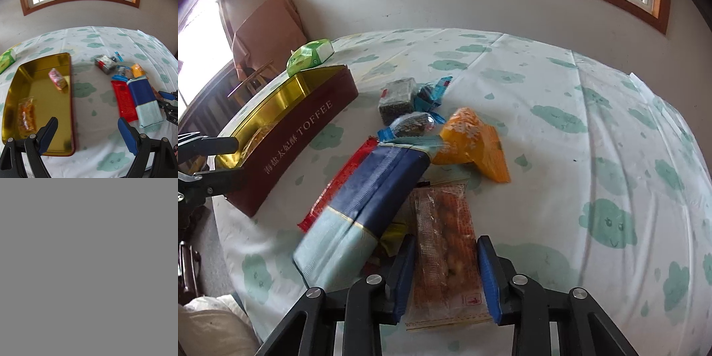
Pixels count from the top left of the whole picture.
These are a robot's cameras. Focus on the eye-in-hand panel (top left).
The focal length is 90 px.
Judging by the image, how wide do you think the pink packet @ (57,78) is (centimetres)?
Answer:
approximately 2.7 cm
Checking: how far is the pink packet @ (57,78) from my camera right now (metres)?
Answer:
approximately 0.191 m
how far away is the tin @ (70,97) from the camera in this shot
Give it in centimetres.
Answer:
approximately 14.6 cm
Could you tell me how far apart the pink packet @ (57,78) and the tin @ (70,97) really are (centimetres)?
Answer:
approximately 7.3 cm
